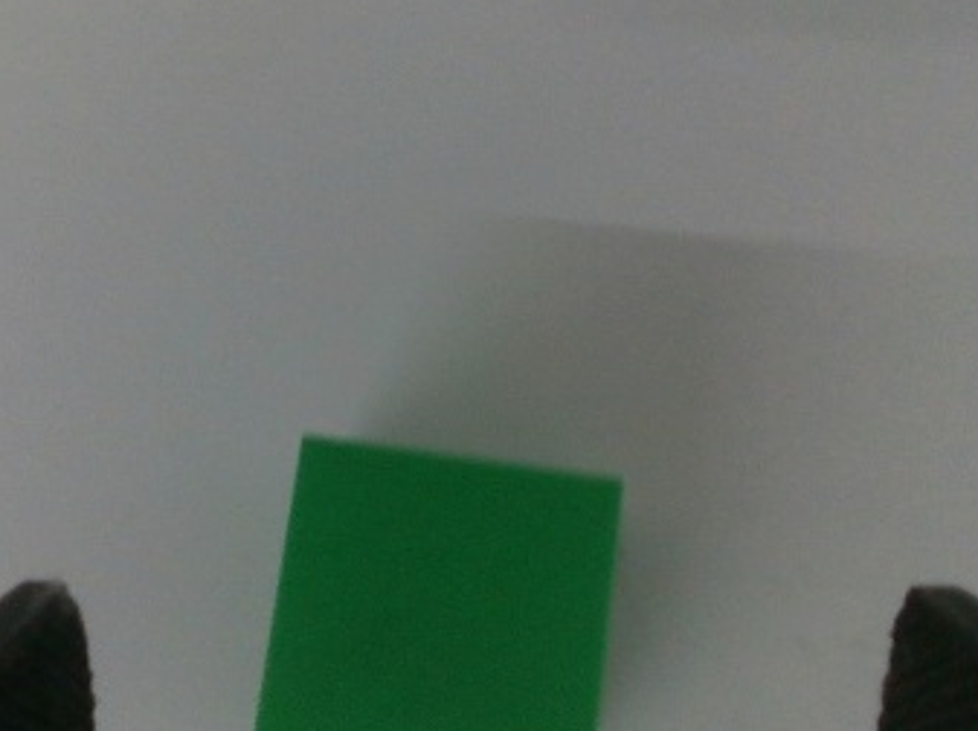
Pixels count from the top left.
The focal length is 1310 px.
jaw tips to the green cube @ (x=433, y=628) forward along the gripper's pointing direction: 7 cm
